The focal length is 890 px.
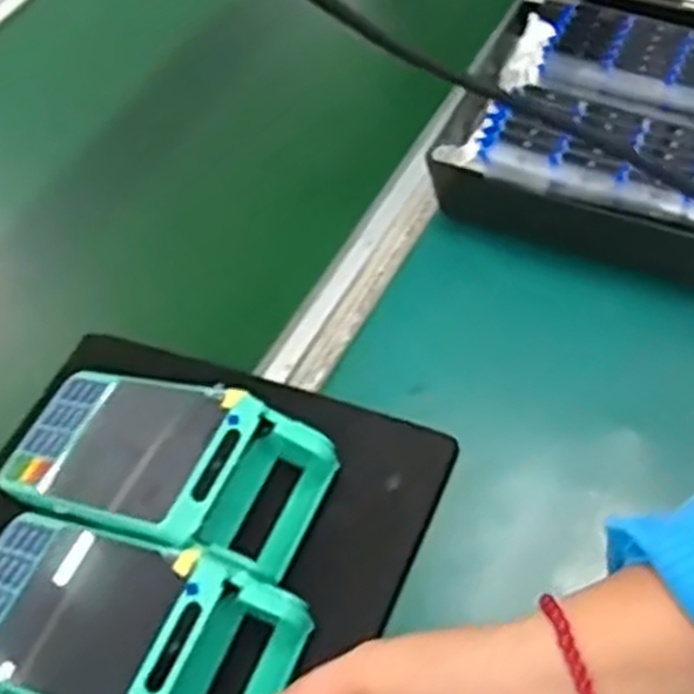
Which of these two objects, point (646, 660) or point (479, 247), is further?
point (479, 247)

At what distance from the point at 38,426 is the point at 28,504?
0.046m

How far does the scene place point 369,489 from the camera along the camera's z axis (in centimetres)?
48.4

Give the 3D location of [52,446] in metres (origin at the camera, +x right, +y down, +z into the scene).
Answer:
(-0.151, 0.050, 0.522)

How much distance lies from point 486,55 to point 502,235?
0.449ft

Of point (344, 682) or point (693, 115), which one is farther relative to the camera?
point (693, 115)

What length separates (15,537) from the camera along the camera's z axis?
501mm

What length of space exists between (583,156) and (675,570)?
0.248 metres

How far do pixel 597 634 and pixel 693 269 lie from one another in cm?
24.3

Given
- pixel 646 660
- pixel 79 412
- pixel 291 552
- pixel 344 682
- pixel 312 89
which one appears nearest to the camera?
pixel 646 660

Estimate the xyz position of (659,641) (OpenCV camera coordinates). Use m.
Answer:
(0.115, 0.109, 0.324)

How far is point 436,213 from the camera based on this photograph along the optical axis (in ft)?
1.876

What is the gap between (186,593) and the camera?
416 millimetres

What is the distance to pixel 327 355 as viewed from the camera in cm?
54.7

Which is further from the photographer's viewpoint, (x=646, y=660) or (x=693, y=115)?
(x=693, y=115)

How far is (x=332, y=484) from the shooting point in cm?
48.2

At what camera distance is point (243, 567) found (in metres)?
0.442

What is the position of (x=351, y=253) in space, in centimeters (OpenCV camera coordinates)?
(0.5, -6.2, 58.6)

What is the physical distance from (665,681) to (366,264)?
321 millimetres

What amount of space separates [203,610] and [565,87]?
0.342 meters

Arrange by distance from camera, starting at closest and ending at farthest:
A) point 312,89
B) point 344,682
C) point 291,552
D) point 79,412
point 344,682, point 291,552, point 79,412, point 312,89

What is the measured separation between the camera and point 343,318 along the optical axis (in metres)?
0.555

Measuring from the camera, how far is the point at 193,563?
42.8 cm
